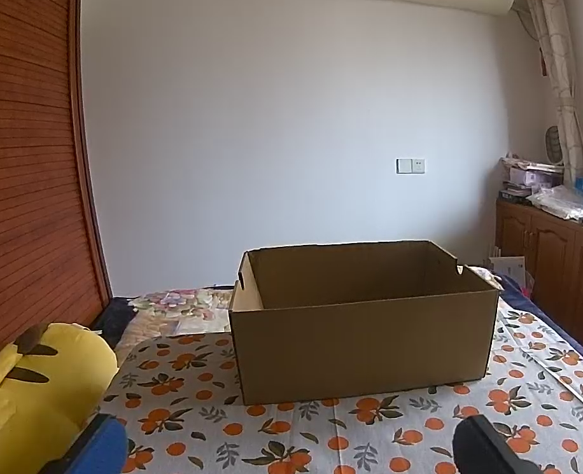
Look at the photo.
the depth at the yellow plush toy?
about 50 cm
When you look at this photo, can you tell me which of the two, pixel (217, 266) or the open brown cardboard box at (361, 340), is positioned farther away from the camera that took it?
pixel (217, 266)
